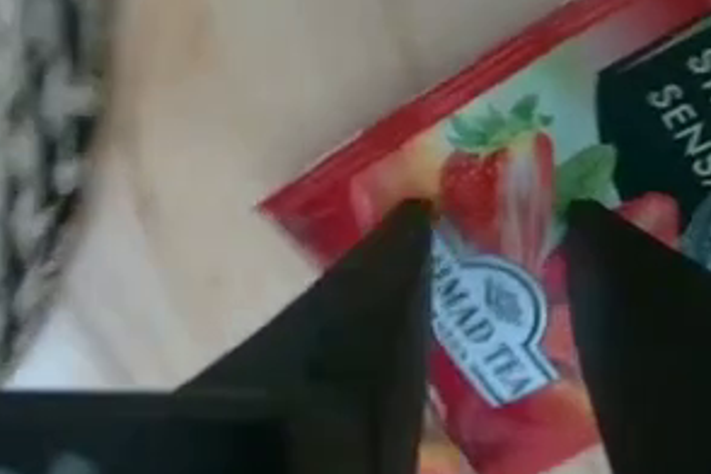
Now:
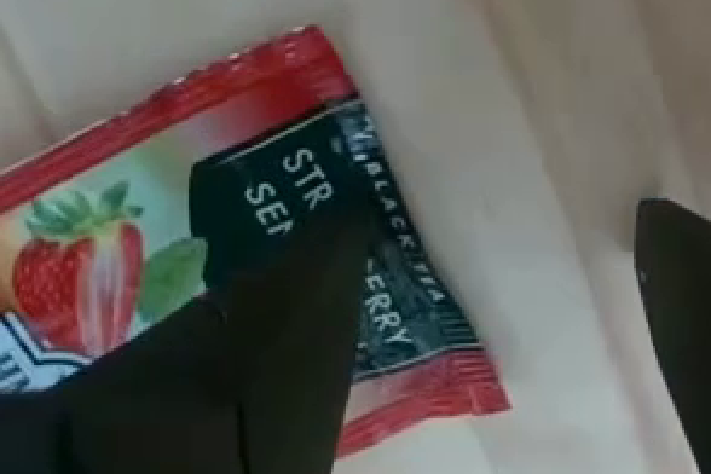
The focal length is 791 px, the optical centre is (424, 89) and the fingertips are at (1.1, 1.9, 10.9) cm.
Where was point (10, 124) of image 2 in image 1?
[396, 82]
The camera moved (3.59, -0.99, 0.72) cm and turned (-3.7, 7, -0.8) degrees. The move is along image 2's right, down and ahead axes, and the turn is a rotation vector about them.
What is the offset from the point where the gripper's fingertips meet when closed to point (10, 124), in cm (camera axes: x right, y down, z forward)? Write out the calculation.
In image 1: (396, 82)
Lens distortion: small
Corrected for the turn = (396, 82) rotated by (3.7, -7, 0.8) degrees = (299, 29)
Parallax in x = 299 - 10 = 289 px
Pixels from centre = 299 - 424 = -125 px
Depth = (focal length * move right - pixels from centre * move ahead) / parallax = (791 * 3.59 - (-125) * 0.72) / 289 = (2839.69 - (-90)) / 289 = 2929.69 / 289 = 10.1 cm
Right of the camera = (x - centre x) * depth / focal length = (10 - 424) * 10.1 / 791 = -5.3 cm
Down from the camera = (y - centre y) * depth / focal length = (124 - 89) * 10.1 / 791 = 0.4 cm
From the fingertips = (right, down, depth) - fingertips = (-5.3, 0.4, 10.1) - (1.1, 1.9, 10.9) = (-6.4, -1.5, -0.8) cm
Between the fingers? no
